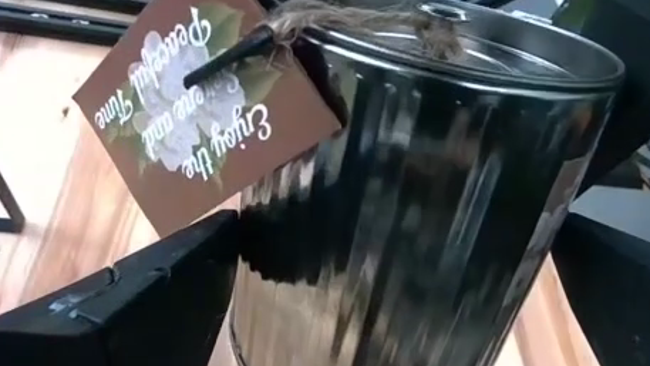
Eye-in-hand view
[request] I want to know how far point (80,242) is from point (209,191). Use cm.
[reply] 32.4 cm
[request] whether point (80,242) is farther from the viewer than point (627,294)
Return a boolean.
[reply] true
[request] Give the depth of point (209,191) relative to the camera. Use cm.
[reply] 9.2 cm
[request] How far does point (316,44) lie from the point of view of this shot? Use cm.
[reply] 7.5 cm
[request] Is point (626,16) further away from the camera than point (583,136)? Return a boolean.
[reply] true
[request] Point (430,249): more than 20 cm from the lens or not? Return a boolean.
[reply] false
